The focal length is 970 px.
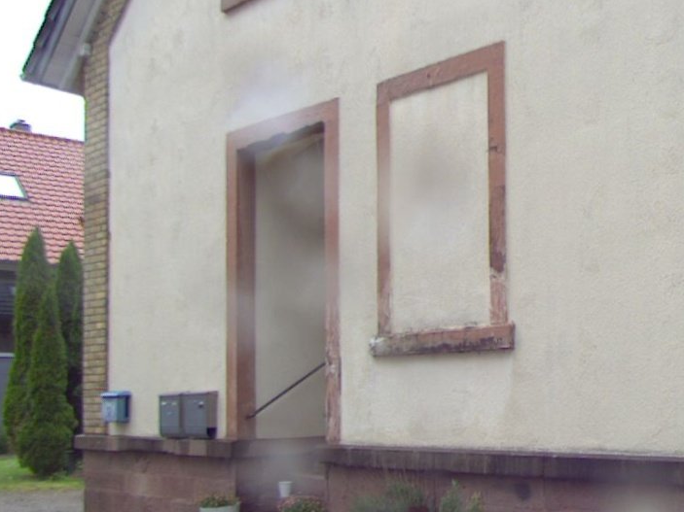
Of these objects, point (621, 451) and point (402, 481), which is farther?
point (402, 481)

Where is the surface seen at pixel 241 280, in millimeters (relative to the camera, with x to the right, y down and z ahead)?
(-883, 223, 9151)

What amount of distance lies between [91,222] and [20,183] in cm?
2208

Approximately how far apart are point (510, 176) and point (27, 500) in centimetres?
1135

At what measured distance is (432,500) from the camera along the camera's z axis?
6.71 m

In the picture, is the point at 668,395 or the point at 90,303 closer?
the point at 668,395

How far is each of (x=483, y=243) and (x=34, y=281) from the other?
1378cm

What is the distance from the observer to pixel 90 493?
36.3 feet

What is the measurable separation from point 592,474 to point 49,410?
14236 millimetres

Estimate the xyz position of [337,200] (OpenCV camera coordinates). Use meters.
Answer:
(-0.01, -0.42, 8.07)

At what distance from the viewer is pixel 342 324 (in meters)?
7.92

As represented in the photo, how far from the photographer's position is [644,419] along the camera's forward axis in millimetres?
5528

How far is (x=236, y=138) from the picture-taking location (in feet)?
30.4

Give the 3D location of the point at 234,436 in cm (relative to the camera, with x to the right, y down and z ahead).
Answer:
(-95, 157, 891)

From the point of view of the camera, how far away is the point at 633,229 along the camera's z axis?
576 centimetres

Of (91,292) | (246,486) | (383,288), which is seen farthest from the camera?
(91,292)

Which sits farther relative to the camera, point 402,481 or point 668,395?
point 402,481

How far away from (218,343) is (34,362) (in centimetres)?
1004

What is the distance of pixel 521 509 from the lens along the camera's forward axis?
20.3 feet

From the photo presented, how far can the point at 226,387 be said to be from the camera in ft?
30.0

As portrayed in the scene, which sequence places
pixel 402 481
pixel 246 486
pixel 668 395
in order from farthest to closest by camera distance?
pixel 246 486 → pixel 402 481 → pixel 668 395

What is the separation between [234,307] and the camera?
9.09 m

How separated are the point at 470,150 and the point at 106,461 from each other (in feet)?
19.4
